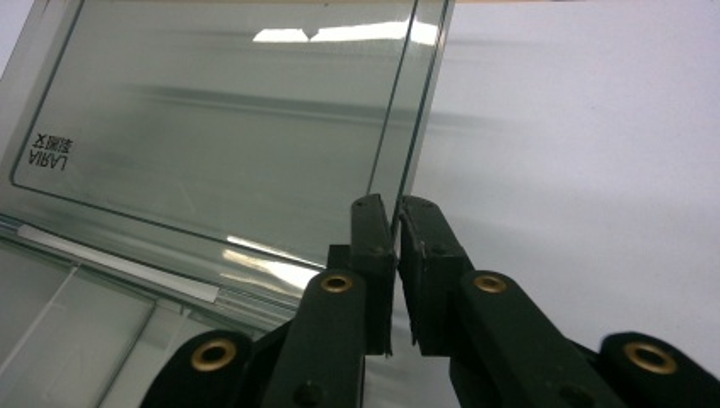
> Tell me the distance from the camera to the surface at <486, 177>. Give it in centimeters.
15.6 centimetres
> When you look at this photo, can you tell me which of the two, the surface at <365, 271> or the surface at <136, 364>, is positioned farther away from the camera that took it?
The surface at <136, 364>
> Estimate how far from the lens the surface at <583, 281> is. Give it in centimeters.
12.8 centimetres
